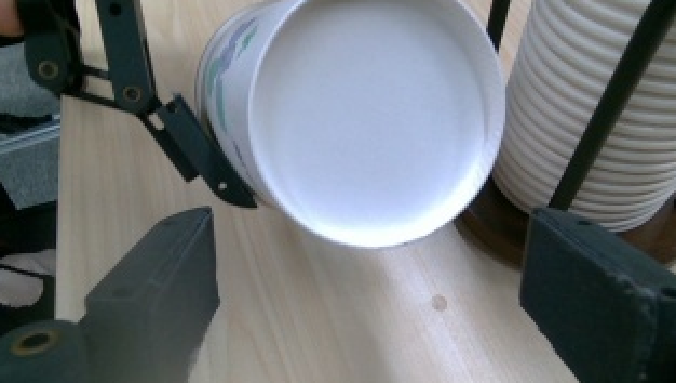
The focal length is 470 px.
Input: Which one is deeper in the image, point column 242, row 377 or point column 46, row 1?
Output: Point column 242, row 377 is the farther one.
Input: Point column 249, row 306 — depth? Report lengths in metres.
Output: About 0.189 m.
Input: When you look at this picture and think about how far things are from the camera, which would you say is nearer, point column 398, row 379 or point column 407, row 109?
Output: Should be point column 407, row 109.
